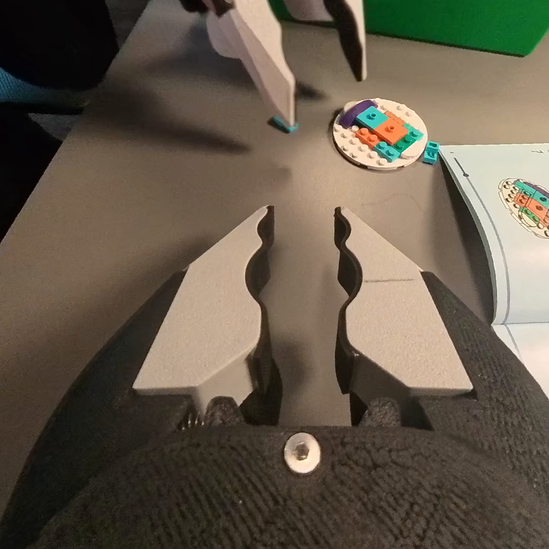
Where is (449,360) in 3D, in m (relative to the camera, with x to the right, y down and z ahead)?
(0.039, 0.019, 0.068)

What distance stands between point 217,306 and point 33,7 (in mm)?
262

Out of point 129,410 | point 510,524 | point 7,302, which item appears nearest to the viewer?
point 510,524

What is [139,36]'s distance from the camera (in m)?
0.259

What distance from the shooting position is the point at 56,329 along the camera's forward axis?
173 mm

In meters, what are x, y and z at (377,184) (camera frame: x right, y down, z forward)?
(0.066, -0.057, 0.185)

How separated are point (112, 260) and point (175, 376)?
13.5 centimetres

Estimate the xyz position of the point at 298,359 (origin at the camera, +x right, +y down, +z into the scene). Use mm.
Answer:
(13, 39, 155)

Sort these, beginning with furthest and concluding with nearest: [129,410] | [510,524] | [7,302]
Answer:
[7,302]
[129,410]
[510,524]

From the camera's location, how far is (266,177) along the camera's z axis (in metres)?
0.195

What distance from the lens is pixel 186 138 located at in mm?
212

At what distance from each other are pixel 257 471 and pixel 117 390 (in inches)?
1.37

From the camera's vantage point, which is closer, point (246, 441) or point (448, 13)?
point (246, 441)

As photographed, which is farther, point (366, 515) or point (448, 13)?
point (448, 13)

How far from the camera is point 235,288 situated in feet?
0.298

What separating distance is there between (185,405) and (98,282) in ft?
0.454

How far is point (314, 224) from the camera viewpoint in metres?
0.179

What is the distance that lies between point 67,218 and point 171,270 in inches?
2.98

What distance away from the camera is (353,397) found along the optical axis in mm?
145

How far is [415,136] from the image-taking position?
18.7 cm

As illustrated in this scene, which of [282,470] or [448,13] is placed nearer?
[282,470]

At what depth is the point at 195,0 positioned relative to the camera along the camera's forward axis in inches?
5.93

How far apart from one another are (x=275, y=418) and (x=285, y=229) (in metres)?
0.095
